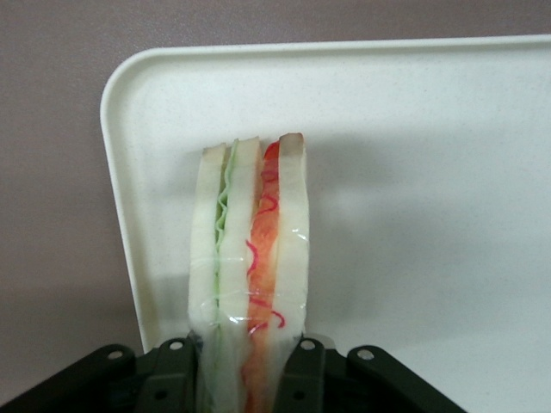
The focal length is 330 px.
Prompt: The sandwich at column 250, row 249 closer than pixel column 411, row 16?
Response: yes

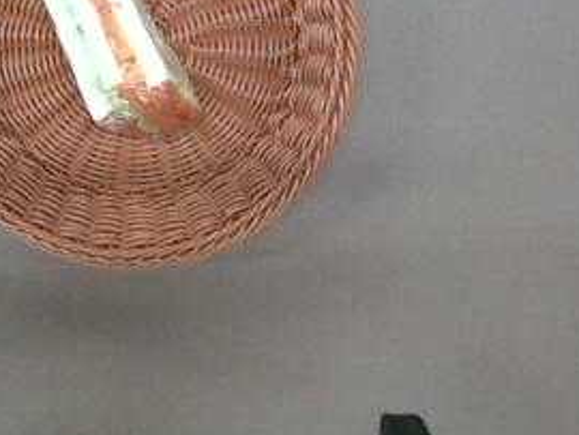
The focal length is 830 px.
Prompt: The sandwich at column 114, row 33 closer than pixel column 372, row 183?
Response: yes

